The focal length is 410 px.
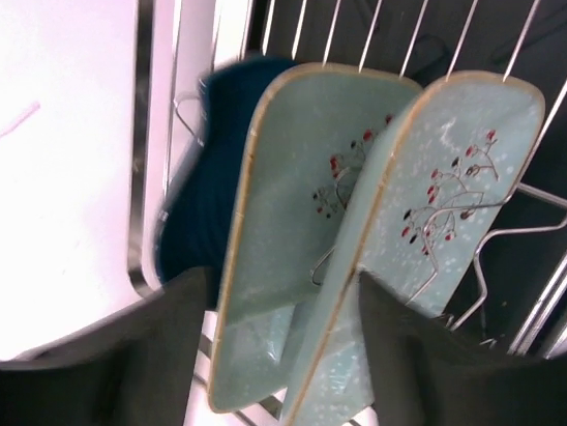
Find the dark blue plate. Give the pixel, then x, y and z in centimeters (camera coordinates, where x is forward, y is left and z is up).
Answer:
[199,186], at (21.8, 4.4, 1.4)

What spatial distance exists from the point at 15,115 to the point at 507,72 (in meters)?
0.447

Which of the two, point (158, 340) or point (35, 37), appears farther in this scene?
point (35, 37)

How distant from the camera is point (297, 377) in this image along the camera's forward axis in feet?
0.615

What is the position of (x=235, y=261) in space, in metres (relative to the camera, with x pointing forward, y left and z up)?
(0.198, 0.023, -0.024)

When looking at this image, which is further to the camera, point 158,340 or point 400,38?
point 400,38

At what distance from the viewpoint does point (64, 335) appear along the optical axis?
55.3 centimetres

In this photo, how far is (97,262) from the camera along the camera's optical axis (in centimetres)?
55.5

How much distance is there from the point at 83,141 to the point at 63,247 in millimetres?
135

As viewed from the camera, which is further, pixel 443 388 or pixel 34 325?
pixel 34 325

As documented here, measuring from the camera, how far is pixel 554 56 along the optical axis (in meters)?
0.207

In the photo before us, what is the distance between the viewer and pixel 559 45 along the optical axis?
0.205 metres

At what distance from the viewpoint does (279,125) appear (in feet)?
0.585

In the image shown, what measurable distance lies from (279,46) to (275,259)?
20.1 centimetres

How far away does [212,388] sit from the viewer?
230mm

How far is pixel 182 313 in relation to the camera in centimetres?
11.5

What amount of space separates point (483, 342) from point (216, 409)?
171mm

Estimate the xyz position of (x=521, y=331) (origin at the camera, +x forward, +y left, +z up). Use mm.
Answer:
(239, -147, -72)
